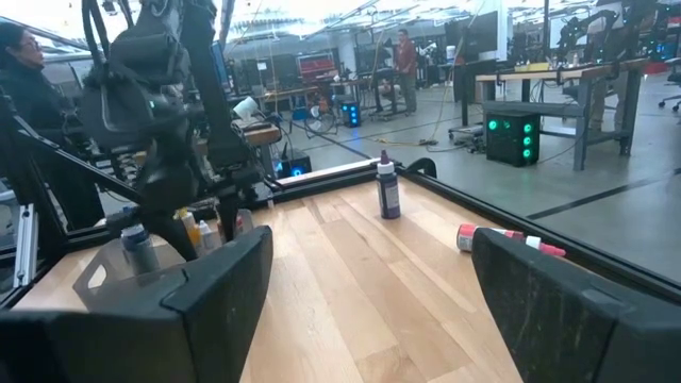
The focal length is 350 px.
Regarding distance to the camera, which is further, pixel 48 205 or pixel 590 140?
pixel 590 140

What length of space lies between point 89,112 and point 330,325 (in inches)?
12.28

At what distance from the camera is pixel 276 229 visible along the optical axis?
24.79 inches

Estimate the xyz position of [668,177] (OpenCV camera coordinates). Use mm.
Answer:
(2352, -97, 2432)

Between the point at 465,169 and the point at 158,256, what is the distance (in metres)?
3.064

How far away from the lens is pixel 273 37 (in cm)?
428.7

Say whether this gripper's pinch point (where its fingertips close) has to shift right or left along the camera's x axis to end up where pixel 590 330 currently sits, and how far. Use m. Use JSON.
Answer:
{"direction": "right", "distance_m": 0.036}

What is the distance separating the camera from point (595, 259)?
0.381 metres

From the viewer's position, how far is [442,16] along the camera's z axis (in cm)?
443.7

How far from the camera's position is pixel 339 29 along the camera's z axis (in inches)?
174.39

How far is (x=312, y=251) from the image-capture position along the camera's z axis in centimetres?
53.1

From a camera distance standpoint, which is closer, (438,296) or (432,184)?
(438,296)

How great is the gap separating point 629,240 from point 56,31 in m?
4.790

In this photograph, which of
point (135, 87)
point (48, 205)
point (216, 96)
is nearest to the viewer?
point (135, 87)

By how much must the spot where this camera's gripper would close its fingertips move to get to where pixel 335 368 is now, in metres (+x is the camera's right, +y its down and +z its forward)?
(-0.014, 0.144, 0.203)

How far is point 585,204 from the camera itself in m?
2.228

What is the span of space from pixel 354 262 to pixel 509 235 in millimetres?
204

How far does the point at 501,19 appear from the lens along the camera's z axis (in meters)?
3.023

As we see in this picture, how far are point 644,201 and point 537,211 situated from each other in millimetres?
632

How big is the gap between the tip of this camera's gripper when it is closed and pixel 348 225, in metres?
0.495

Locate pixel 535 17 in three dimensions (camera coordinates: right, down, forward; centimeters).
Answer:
(180.9, -159.8, 314.0)

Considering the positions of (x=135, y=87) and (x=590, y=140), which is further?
(x=590, y=140)

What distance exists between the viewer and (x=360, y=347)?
332 mm

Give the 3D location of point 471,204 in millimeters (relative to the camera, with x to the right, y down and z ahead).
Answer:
(226, 24, 586)

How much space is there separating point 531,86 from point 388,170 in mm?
3763

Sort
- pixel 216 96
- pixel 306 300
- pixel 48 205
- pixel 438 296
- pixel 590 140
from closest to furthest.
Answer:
pixel 438 296 < pixel 306 300 < pixel 216 96 < pixel 48 205 < pixel 590 140

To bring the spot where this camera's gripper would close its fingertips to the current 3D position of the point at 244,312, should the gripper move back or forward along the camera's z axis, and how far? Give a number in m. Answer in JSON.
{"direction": "back", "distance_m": 0.025}
